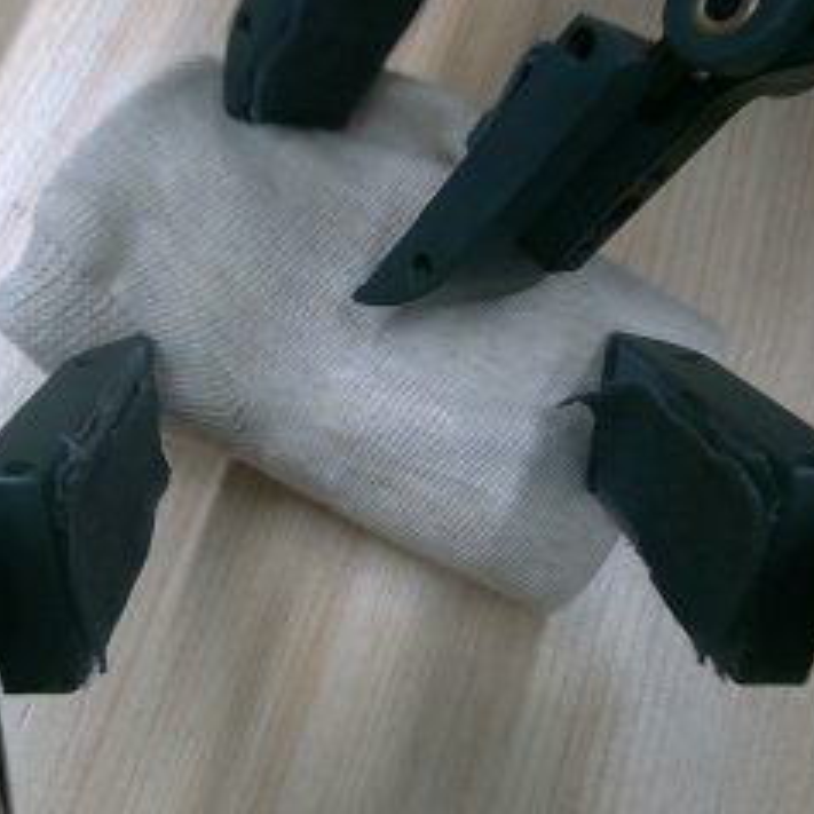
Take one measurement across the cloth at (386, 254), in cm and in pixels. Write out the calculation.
Actual size: about 5.9 cm
Edges: (276, 475), (462, 103)
Size in pixels = sqrt((462 - 276)^2 + (475 - 103)^2) = 416 px
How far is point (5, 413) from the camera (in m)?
0.122
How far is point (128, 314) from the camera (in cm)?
8.8
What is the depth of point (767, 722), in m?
0.111
